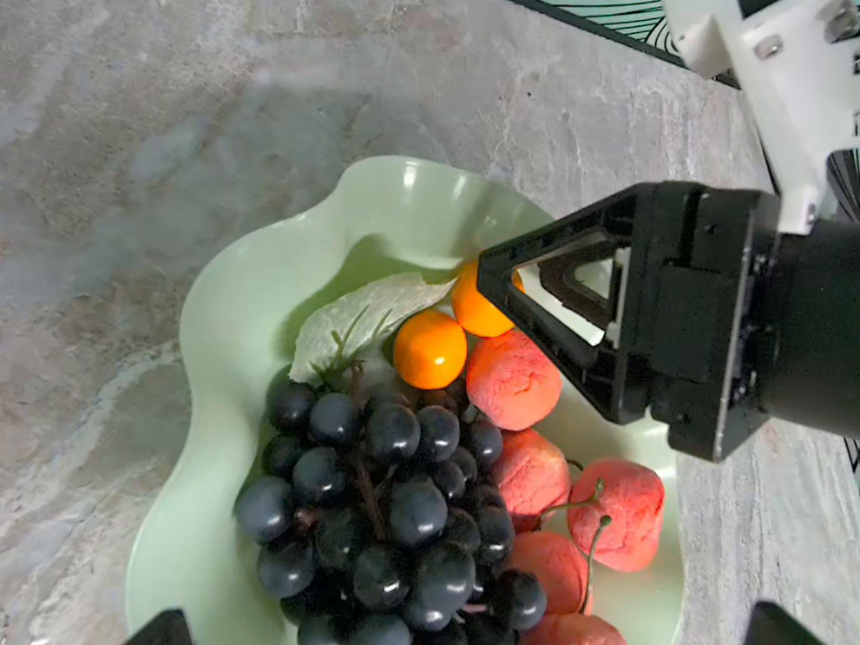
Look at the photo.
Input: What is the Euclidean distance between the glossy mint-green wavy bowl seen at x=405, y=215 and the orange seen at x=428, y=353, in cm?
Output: Best guess: 5.4 cm.
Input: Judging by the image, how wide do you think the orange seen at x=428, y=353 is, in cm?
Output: Around 3.1 cm, I'd say.
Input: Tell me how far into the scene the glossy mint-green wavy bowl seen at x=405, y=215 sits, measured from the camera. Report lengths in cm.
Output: Maybe 22.6 cm.
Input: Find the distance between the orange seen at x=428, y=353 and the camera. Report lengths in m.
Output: Its depth is about 0.243 m.
